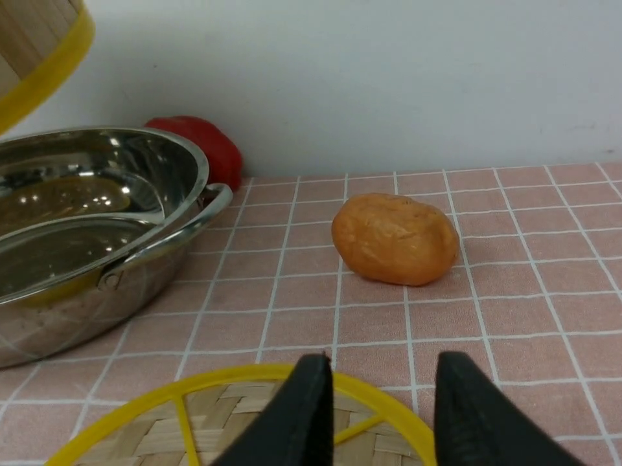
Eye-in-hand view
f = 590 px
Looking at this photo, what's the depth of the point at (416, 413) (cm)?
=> Roughly 29.2 cm from the viewpoint.
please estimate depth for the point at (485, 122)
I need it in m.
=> Roughly 0.508 m from the viewpoint.
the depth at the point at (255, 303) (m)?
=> It's 0.392 m away.
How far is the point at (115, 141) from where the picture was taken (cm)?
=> Approximately 49.1 cm.
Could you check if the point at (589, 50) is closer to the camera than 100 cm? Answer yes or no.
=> yes
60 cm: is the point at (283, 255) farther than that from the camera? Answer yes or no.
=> no
